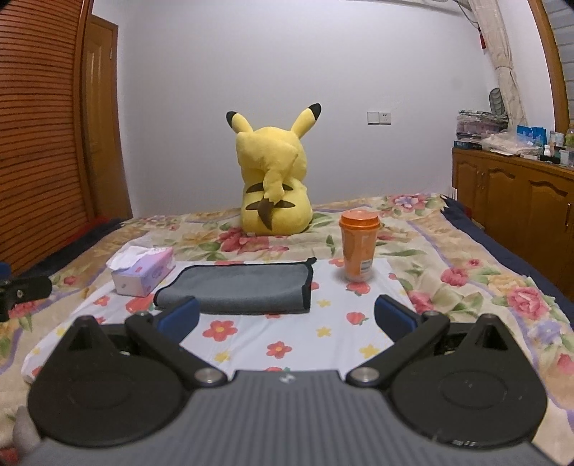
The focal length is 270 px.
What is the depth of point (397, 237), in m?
0.758
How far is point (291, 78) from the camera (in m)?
1.555
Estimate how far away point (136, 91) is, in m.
1.587
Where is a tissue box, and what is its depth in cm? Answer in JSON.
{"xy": [136, 280], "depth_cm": 48.3}
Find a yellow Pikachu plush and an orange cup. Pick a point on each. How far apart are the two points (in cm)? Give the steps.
Yellow Pikachu plush: at (272, 157), depth: about 75.2 cm
Orange cup: at (359, 225), depth: about 47.4 cm
Gap in the image plane: about 27.3 cm
Depth gap = 75.2 - 47.4 = 27.8 cm
Distance = sqrt(gap in the image plane^2 + depth gap^2) = sqrt(27.3^2 + 27.8^2) = 39.0 cm
